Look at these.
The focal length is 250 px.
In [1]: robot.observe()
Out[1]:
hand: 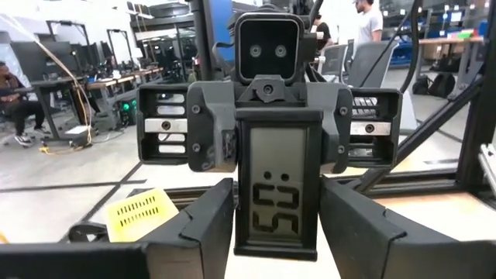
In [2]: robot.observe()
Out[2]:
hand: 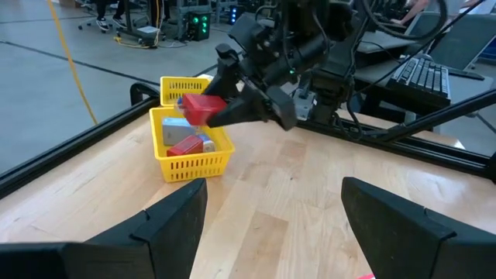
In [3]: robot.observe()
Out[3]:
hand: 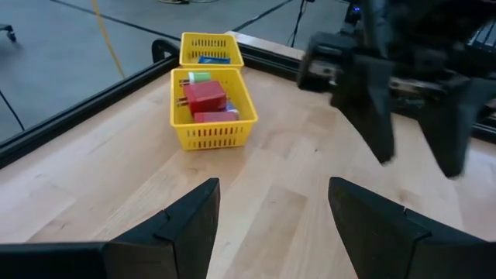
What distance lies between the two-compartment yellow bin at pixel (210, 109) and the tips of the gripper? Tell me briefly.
Around 0.277 meters to the two-compartment yellow bin at pixel (210, 109).
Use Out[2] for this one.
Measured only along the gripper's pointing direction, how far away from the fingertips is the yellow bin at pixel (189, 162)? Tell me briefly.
Roughly 0.228 meters ahead of the tips.
